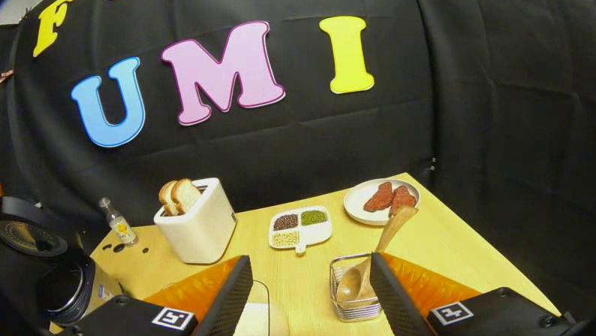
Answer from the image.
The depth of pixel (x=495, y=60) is 21.5 inches.
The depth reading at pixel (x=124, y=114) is 25.4 inches.
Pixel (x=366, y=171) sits 35.9 inches from the camera.
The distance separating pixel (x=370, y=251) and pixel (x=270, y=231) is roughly 10.3 inches.
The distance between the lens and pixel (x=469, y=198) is 31.9 inches.
